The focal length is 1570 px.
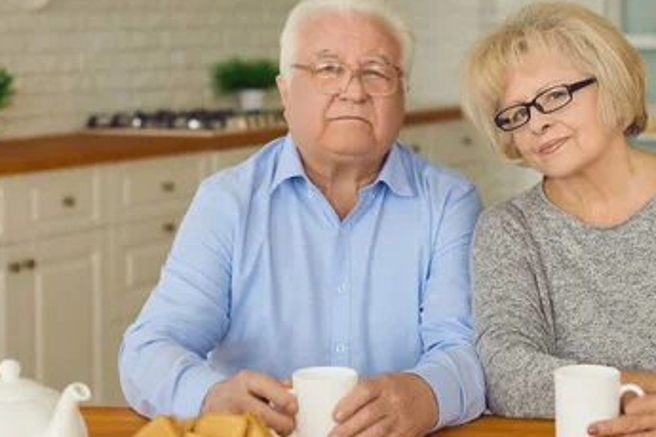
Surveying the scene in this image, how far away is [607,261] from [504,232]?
159 mm

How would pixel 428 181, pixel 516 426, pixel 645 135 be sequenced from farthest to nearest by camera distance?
pixel 645 135 → pixel 428 181 → pixel 516 426

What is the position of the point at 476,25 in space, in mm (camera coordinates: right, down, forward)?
(739, -961, 7796)

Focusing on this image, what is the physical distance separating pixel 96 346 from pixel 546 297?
2906mm

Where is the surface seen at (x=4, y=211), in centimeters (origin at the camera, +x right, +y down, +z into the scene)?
(-94, -2, 462)

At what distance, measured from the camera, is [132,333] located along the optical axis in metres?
2.38

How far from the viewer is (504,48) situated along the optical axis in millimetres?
2380

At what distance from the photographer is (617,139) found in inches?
94.4

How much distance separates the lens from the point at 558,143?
237cm

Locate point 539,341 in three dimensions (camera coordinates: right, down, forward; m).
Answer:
(0.31, 0.18, 2.29)

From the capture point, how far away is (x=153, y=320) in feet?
7.83

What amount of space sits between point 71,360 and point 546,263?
281 centimetres

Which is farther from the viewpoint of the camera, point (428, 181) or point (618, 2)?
point (618, 2)

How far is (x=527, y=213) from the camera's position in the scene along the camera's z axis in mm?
2431

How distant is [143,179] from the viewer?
17.2ft

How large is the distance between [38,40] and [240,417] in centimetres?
416

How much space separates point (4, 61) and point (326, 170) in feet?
10.9

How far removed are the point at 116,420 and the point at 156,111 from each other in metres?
4.27

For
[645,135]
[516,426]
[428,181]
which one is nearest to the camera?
[516,426]

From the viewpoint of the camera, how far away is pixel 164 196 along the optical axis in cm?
535

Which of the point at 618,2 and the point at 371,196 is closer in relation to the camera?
the point at 371,196

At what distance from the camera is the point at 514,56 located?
2367 mm
